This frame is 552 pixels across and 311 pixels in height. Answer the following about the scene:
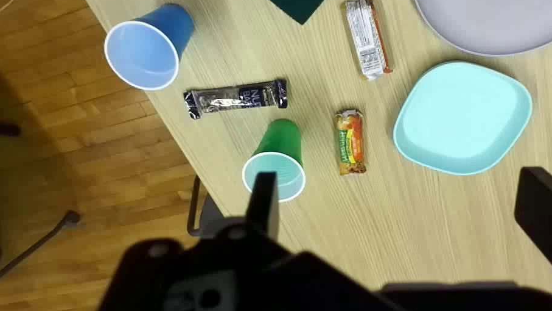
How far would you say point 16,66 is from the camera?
160.8 cm

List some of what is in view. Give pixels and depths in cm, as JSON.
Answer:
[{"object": "light-blue square dish", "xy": [462, 118], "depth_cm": 67.7}, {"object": "green cup", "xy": [280, 142], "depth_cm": 65.7}, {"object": "dark wrapped bar", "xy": [236, 98], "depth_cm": 69.3}, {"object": "blue cup", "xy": [167, 32], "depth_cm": 56.1}, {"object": "silver-and-orange bar", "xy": [367, 36], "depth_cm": 59.9}, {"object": "orange-and-green wrapped bar", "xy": [351, 143], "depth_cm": 70.6}]

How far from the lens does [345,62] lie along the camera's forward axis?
2.145 ft

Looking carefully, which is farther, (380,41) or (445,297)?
(380,41)

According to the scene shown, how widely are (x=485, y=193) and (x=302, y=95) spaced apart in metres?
0.373

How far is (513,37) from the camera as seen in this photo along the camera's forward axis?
1.933ft

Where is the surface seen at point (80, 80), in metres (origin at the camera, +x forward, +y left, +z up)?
(1.604, 0.676, 0.262)

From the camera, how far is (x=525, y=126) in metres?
0.674

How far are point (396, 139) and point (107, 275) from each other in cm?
193.7

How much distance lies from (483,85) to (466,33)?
0.303 ft

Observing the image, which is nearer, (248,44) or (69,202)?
(248,44)

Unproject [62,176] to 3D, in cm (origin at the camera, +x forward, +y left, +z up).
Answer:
(189.4, 86.0, -8.3)

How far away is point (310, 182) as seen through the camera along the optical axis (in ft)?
2.625

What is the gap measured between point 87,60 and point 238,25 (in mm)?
1080

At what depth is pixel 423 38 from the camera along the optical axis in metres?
0.615

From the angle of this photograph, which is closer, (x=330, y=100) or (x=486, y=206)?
(x=330, y=100)

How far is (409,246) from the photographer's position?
0.862 meters

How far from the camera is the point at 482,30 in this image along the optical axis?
23.31 inches
